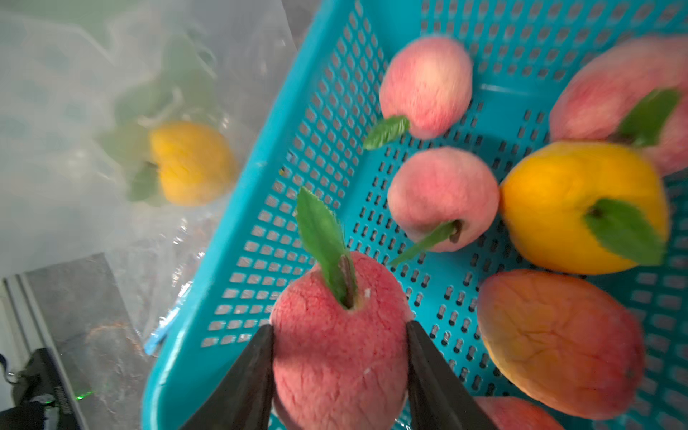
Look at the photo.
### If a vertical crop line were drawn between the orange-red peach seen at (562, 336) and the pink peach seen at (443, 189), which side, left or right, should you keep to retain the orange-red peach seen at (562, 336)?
right

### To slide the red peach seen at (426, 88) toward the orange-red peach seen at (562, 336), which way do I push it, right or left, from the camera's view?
right

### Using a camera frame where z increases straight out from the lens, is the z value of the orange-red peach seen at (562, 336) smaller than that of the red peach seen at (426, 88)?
yes

